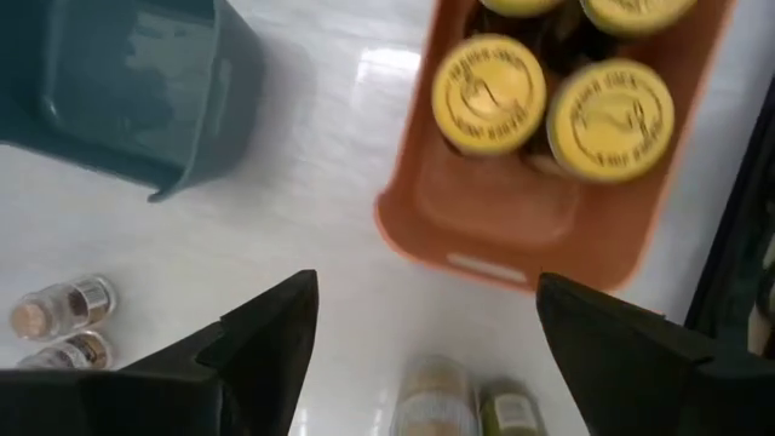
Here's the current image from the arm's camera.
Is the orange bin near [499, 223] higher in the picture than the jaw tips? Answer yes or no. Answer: yes
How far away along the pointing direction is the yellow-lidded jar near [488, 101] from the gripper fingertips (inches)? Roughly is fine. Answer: approximately 3 in
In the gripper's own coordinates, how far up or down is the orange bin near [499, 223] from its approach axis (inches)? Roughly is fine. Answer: 2 in down
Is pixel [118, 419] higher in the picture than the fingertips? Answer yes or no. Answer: no
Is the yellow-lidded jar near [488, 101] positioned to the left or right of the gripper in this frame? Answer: right
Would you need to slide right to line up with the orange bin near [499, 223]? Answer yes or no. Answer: yes
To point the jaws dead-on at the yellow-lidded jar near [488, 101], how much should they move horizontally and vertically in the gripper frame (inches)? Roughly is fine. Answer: 1 in to the right and 2 in up
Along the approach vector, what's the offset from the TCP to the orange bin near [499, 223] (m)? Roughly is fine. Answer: approximately 0.17 m
